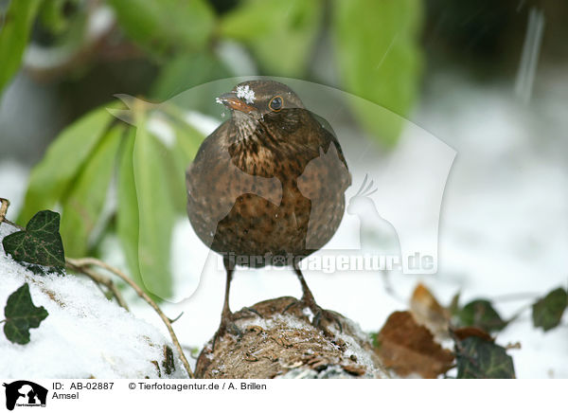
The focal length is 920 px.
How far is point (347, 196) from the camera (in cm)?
62.6
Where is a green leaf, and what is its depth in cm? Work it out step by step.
Location: (153, 209)
Endpoints: (146, 115), (161, 296)
Span in pixels = √((161 - 146)² + (296 - 115)²) = 182 px
True span ≈ 12.9 cm
Depth = focal length × true span / span in pixels = 920 × 12.9 / 182 = 65.2 cm
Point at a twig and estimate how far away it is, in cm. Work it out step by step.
Location: (141, 295)
Endpoints: (82, 258), (194, 377)
Span in pixels = √((194 - 82)² + (377 - 258)²) = 163 px
True span ≈ 11.5 cm
Depth = focal length × true span / span in pixels = 920 × 11.5 / 163 = 64.9 cm
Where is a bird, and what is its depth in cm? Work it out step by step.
Location: (267, 188)
Endpoints: (237, 332), (265, 80)
Span in pixels = √((265 - 237)² + (332 - 80)²) = 254 px
True span ≈ 16.5 cm
Depth = focal length × true span / span in pixels = 920 × 16.5 / 254 = 59.8 cm
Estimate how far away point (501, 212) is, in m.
0.91
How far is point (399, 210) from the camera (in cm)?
66.5
